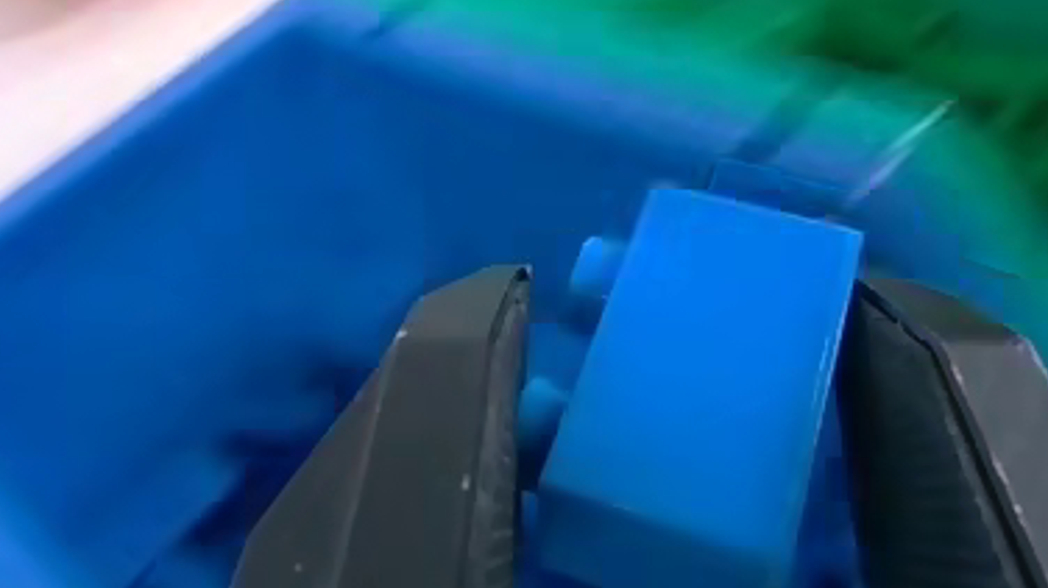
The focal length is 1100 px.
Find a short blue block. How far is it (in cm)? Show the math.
Pixel: (698, 388)
Opposite edges: (570, 390), (819, 439)
Size in the image = √((819 − 570)² + (439 − 390)²) = 254 px
Real size ≈ 1.9 cm
Depth = focal length × real size / size in the image = 1100 × 1.9 / 254 = 8.2 cm
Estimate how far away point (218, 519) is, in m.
0.206
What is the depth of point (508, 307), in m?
0.083
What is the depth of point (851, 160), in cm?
13.7
